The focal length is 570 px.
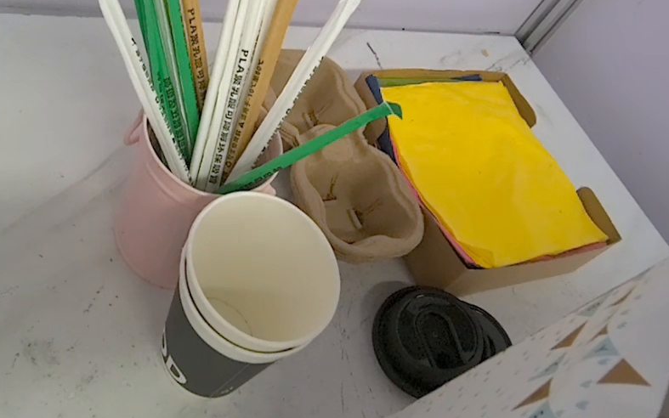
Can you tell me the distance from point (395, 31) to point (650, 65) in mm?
326

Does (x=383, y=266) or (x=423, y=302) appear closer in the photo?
(x=423, y=302)

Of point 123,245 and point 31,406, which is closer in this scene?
point 31,406

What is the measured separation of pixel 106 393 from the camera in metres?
0.35

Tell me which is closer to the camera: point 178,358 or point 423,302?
point 178,358

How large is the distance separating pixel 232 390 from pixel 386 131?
27.0 cm

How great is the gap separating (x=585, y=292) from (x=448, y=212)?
0.20 meters

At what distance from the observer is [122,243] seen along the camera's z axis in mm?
400

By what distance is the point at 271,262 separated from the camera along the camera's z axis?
35.7 cm

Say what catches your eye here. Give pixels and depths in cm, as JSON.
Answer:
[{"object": "loose black lid", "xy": [438, 338], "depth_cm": 47.0}, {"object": "bag stand nested lidless cups", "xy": [251, 290], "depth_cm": 37.7}]

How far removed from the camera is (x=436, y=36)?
788 millimetres

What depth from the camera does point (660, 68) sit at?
2.644 ft

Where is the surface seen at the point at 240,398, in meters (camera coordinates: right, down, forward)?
(-0.068, 0.123, 0.395)

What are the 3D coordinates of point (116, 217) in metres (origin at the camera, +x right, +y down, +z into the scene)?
(-0.167, 0.006, 0.415)

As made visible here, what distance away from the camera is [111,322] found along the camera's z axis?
0.38 meters

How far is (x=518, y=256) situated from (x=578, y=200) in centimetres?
13.8

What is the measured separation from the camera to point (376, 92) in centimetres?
55.4

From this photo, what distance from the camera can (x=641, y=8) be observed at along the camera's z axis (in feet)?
2.68
